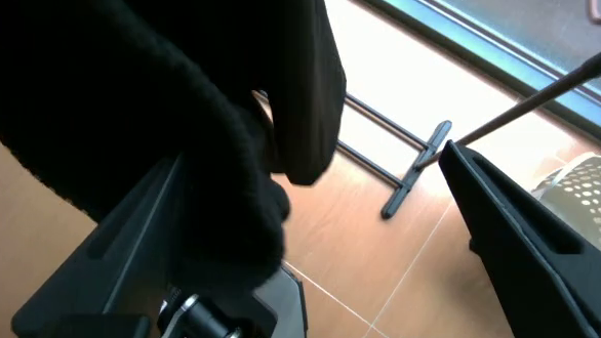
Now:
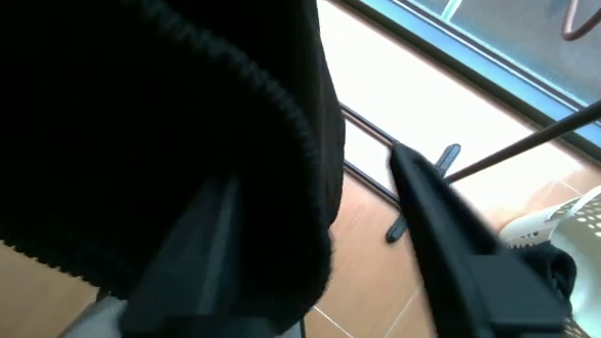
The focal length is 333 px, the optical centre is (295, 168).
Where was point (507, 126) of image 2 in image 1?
[496, 101]
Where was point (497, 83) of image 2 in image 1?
[487, 59]
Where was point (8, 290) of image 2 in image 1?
[17, 278]
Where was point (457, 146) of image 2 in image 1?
[449, 123]
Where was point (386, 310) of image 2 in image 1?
[383, 283]
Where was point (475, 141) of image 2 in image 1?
[466, 118]
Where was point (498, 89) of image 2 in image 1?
[488, 65]
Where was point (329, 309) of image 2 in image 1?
[328, 285]
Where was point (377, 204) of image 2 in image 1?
[372, 182]
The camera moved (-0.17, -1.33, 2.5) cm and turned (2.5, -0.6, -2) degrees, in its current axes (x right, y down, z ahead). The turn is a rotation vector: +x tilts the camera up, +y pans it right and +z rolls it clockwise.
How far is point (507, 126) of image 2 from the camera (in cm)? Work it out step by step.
Match in image 1: (496, 101)
Lens distortion: small
With the camera's turn undone = (496, 101) rotated by (-2.5, 0.6, 2) degrees = (501, 123)
Parallax in x = 501 - 507 = -6 px, too small to triangulate
Depth ~ 113.0 cm
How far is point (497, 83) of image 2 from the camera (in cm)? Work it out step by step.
Match in image 1: (487, 59)
Lens distortion: small
With the camera's turn undone = (487, 59) rotated by (-2.5, 0.6, 2) degrees = (493, 81)
Parallax in x = 493 - 497 = -4 px, too small to triangulate
Depth ~ 111.3 cm
